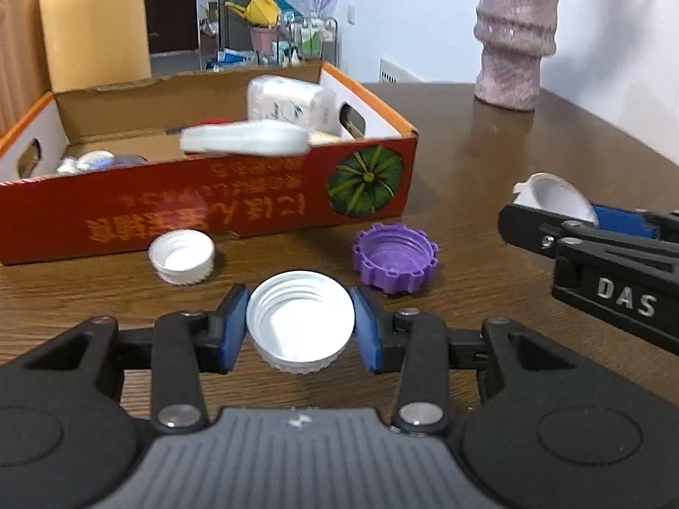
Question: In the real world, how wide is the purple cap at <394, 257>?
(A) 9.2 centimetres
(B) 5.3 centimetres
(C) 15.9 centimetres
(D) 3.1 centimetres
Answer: B

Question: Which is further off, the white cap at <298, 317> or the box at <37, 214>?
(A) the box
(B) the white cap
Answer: A

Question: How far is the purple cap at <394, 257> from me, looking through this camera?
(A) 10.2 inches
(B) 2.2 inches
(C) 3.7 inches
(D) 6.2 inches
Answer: A

